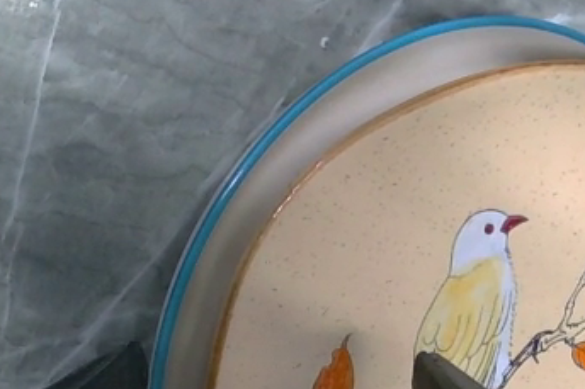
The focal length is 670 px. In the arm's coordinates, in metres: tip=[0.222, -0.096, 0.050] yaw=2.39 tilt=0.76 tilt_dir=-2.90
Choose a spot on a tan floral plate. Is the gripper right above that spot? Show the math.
Tan floral plate: pixel (533, 225)
Where the gripper would land: (268, 357)
Gap right in the picture: about 0.080 m
Gap up in the picture: about 0.024 m
Picture right, in the arm's axes = (cos(yaw), sin(yaw)) = (cos(2.39), sin(2.39)) = (-0.731, 0.683)
Picture up, in the arm's axes = (-sin(yaw), cos(yaw)) = (-0.683, -0.731)
Move = gap right * picture right + gap up * picture up = 0.080 * (-0.731, 0.683) + 0.024 * (-0.683, -0.731) = (-0.075, 0.037) m
New position = tip + move = (0.222, -0.096) + (-0.075, 0.037) = (0.147, -0.059) m
Length of the move = sqrt((-0.075)^2 + 0.037^2) = 0.084 m
Lined up (within 0.02 m)? 0.084 >= 0.02, so no
